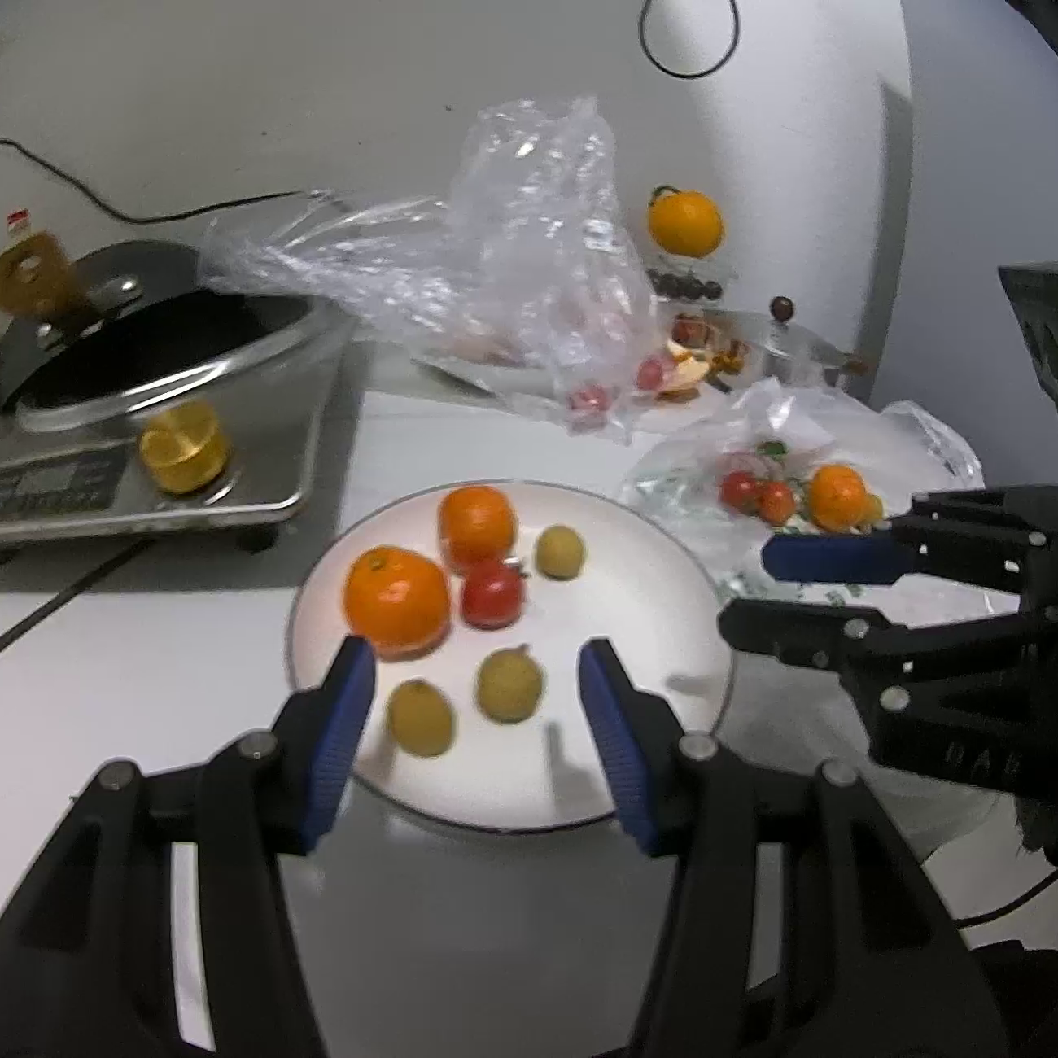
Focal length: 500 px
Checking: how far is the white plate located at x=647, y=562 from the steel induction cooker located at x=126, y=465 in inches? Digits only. 10.3
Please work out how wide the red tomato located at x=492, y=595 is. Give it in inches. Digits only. 1.1
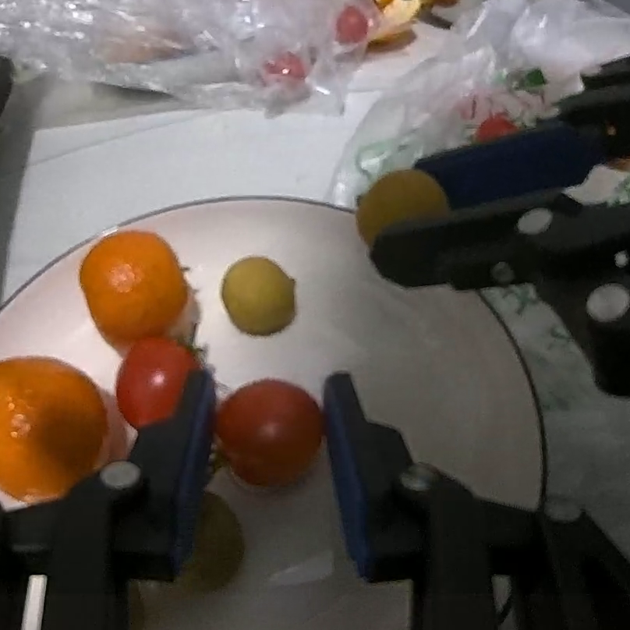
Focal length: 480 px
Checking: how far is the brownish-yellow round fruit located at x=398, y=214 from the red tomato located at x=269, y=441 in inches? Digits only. 2.6
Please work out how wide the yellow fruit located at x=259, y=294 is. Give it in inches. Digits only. 1.0
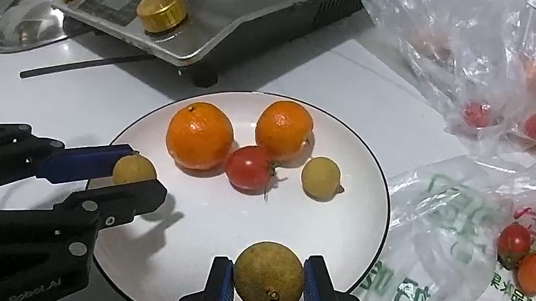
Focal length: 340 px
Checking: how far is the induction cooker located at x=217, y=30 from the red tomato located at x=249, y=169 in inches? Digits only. 4.4
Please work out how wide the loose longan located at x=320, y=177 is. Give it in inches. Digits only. 1.0
